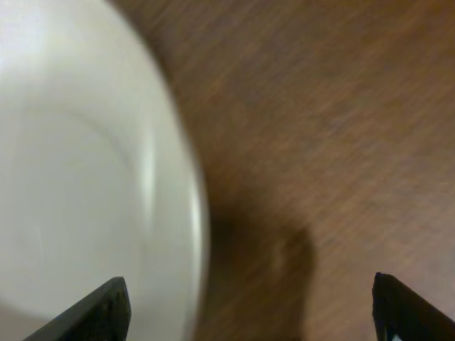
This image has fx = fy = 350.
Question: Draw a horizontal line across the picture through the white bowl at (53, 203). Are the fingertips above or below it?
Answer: In the picture, the fingertips are below the white bowl at (53, 203).

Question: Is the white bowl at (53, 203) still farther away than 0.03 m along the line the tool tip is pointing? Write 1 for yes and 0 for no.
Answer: 1

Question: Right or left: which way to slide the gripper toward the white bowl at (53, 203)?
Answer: I'd say left.

